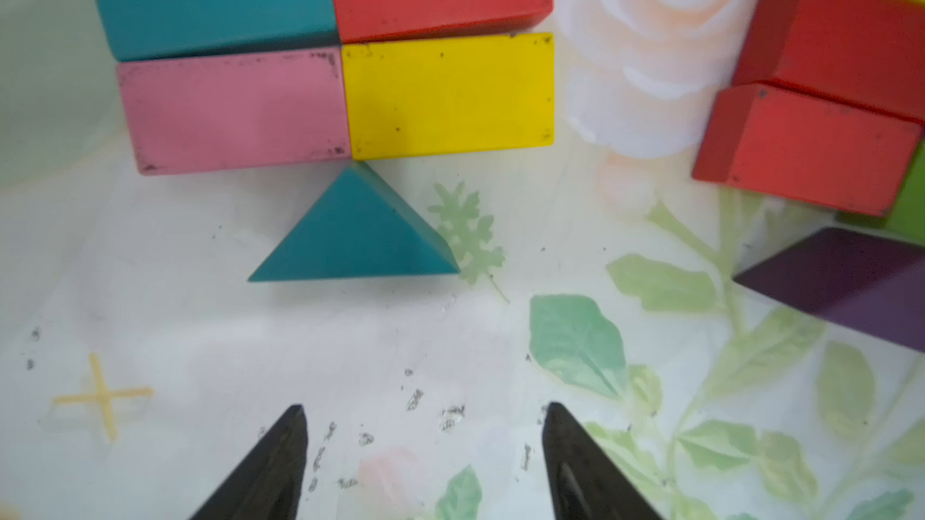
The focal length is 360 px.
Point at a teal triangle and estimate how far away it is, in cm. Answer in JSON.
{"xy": [353, 235], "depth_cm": 9.5}
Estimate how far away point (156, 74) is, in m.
0.10
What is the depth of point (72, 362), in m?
0.13
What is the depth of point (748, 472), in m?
0.16
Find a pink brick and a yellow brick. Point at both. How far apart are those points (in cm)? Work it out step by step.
Pink brick: at (234, 108), depth ≈ 10.0 cm
Yellow brick: at (450, 95), depth ≈ 10.4 cm
Offset in the image plane ≈ 6.0 cm
Depth offset = 10.4 − 10.0 = 0.4 cm
Distance = √(offset in the image plane² + depth offset²) = √(6.0² + 0.4²) = 6.0 cm
